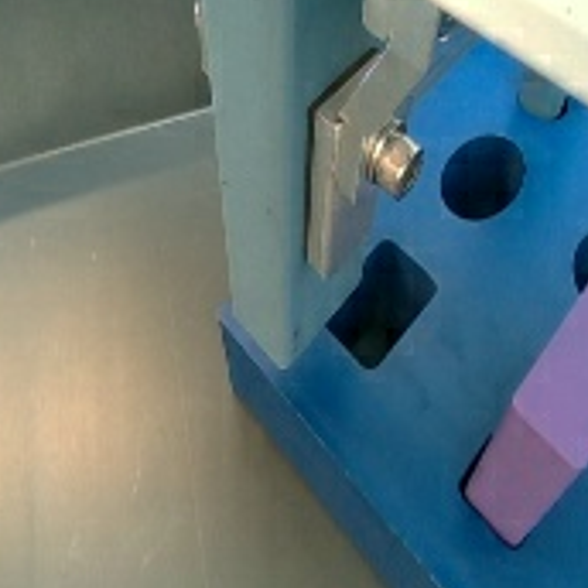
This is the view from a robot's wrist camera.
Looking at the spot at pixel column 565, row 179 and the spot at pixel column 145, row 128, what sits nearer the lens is the spot at pixel column 565, row 179.
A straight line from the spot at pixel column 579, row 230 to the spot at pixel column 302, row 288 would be 5 in long.
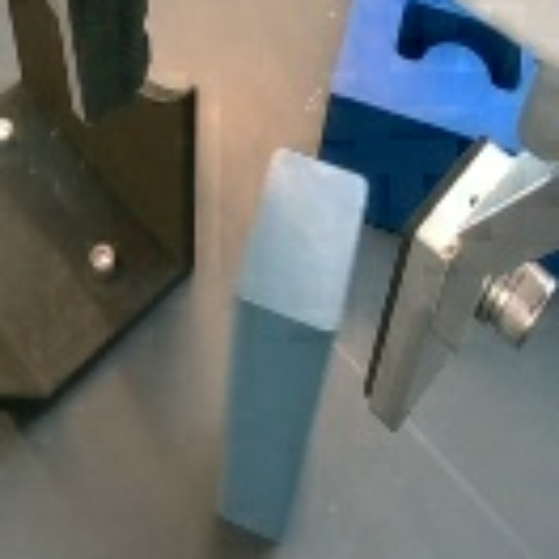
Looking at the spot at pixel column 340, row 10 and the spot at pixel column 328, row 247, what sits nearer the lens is the spot at pixel column 328, row 247.
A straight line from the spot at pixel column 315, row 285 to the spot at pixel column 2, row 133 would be 8 in long.
